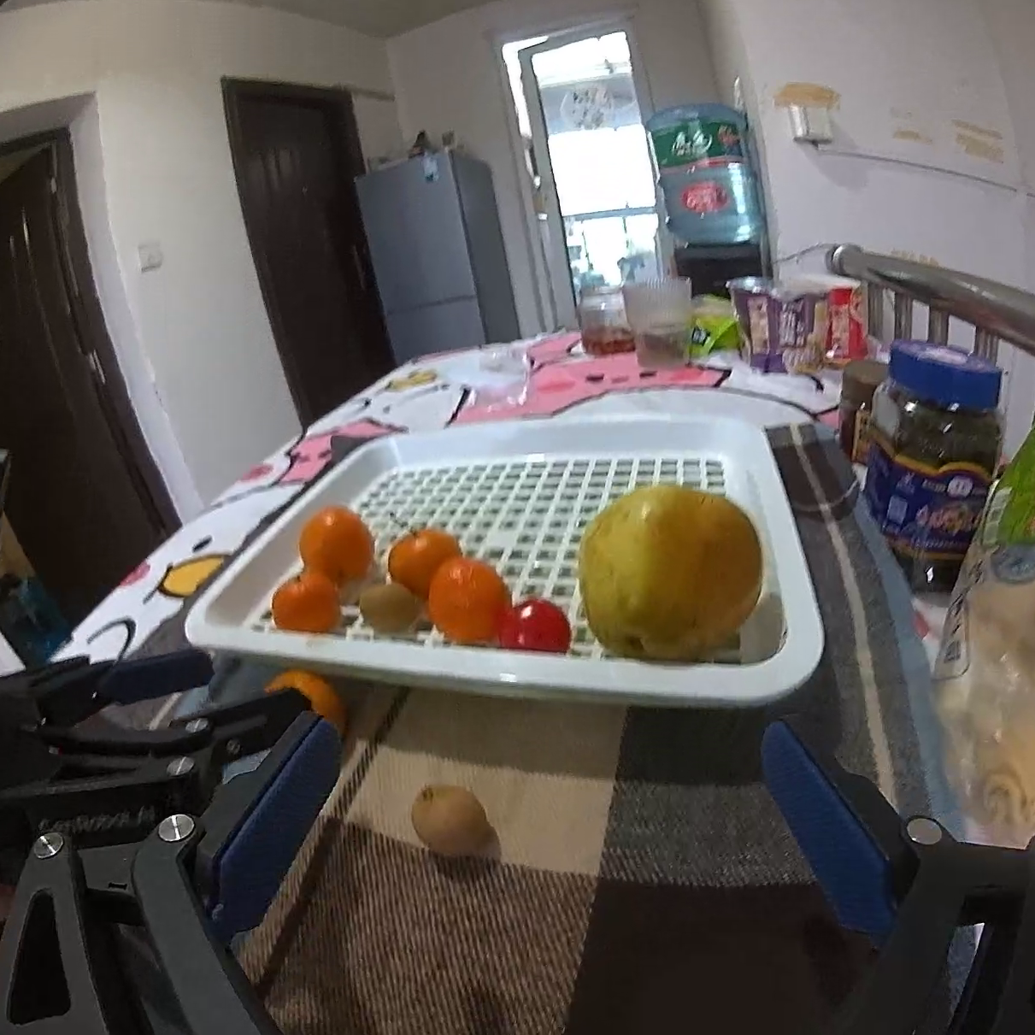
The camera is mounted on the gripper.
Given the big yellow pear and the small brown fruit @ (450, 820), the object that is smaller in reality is the small brown fruit.
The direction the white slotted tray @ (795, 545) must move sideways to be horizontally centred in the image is left.
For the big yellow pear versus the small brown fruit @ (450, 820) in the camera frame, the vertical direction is up.
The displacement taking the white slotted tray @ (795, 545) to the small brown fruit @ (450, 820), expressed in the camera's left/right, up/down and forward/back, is 14.1cm to the left, 9.0cm down and 6.6cm back.
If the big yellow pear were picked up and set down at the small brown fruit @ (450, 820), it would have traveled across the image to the left.
